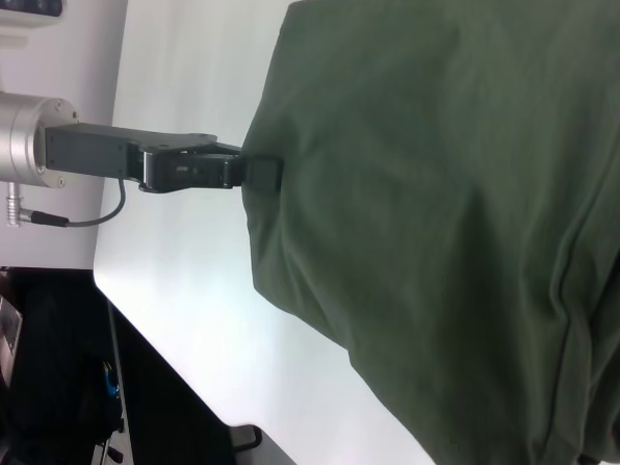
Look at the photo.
Is it the case that the point at (x=60, y=50) is closer to the camera than the point at (x=392, y=289)? Reply YES or NO.
=> NO
I'm trying to tell which is farther from the camera, the point at (x=423, y=269) or the point at (x=34, y=197).
=> point at (x=34, y=197)
I'm trying to figure out how much farther back the point at (x=370, y=192) is than the point at (x=453, y=246). Any idea in mm?
=> 55
what is distance of the point at (x=385, y=206) to the camera
Measure in mm.
=> 351
